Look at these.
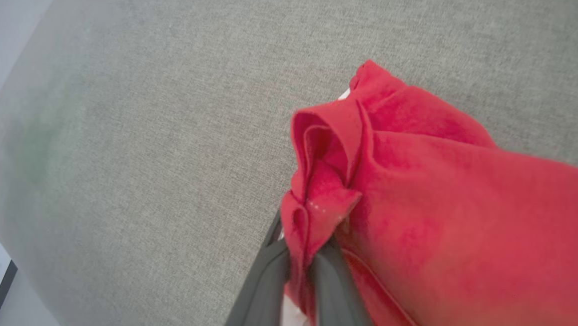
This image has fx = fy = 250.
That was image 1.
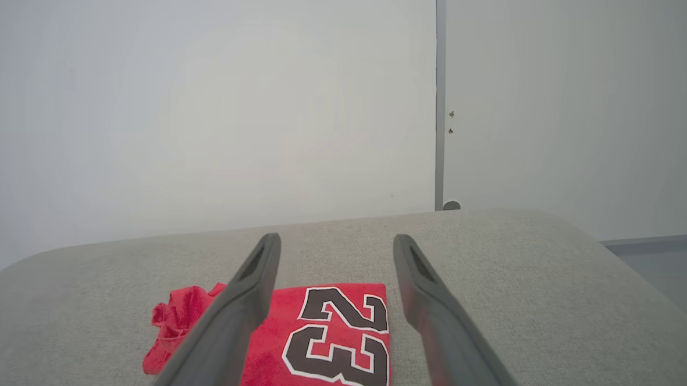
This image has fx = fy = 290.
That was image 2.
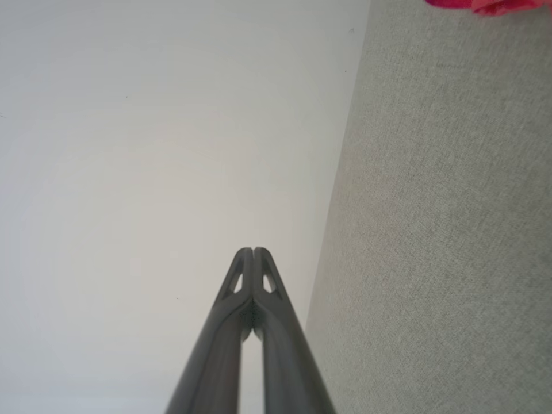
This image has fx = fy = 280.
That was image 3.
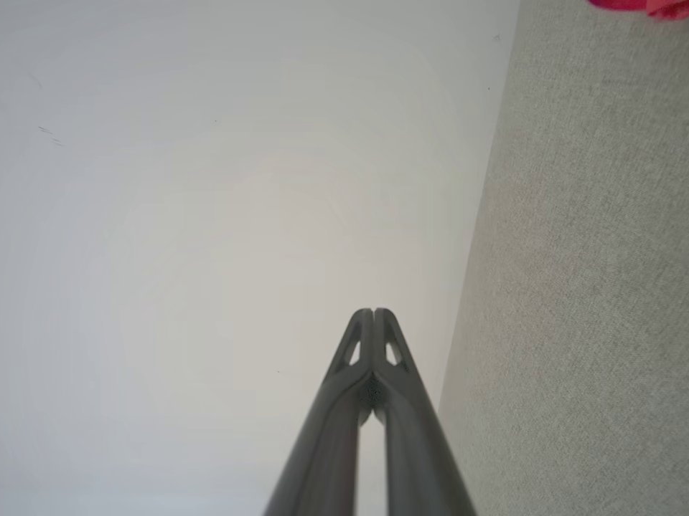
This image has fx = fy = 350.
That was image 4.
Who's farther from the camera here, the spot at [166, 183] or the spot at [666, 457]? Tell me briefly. My answer is the spot at [166, 183].
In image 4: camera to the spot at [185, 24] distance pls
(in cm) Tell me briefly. Approximately 52.8 cm.
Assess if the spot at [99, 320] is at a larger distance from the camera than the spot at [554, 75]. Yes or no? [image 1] Yes
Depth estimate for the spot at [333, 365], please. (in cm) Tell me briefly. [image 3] Around 36.5 cm.
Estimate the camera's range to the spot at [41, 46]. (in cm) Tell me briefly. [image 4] It's roughly 50.1 cm from the lens.
